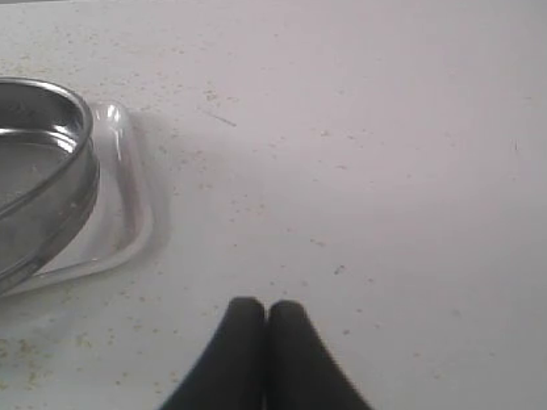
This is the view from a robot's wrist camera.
For this image, determine the depth of the spot at x=196, y=113. Answer in a sentence.
The depth is 49.7 cm.
What distance is the spot at x=76, y=159 from the camera at? Answer in a sentence.
It's about 36.5 cm away.
Need to know how much deeper the spot at x=87, y=62 is than the spot at x=479, y=260. Tell me briefly.
Close to 22.7 cm.
Estimate how far from the lens the spot at x=300, y=216 is. Tell me briefly.
39.5 cm.
Estimate depth: the spot at x=425, y=329. Tell me briefly.
32.3 cm.
Need depth of the spot at x=383, y=297 from the camera. Tell me briefly.
34.1 cm, roughly.
What is the distance between the spot at x=76, y=159 and the spot at x=479, y=260, measured point to point? Tell me briefly.
Straight line: 23.0 cm.
How long would a straight line from the spot at x=300, y=216 to the spot at x=425, y=329 be? Answer in a sentence.
The distance is about 10.7 cm.
